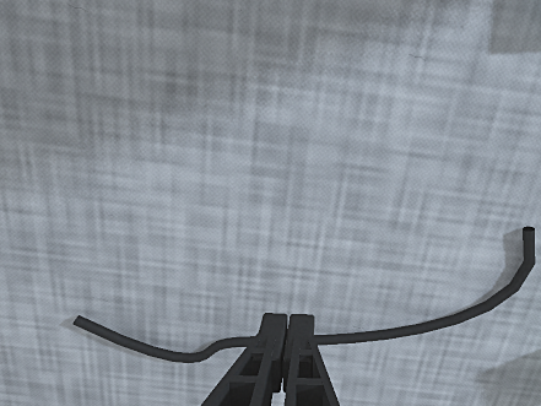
**I need to know which is nearer the camera, the spot at (329, 345) or the spot at (43, 65).**
The spot at (43, 65)

**What distance separates the spot at (64, 275) from the camera (m)? No need to be exact.**
0.23m

**Work out whether the spot at (166, 265) or the spot at (388, 45) is the more distant one.**
The spot at (166, 265)

**Let me check the distance from the spot at (43, 65) to the spot at (64, 275). Report lengths in m. No need to be exact.**
0.11m

**Estimate how far from the lens the spot at (95, 69) is. Report lengths in m. No need to be exact.**
0.19m

**Let me know the depth of the spot at (191, 328). Report lengths in m. No need to be exact.**
0.24m

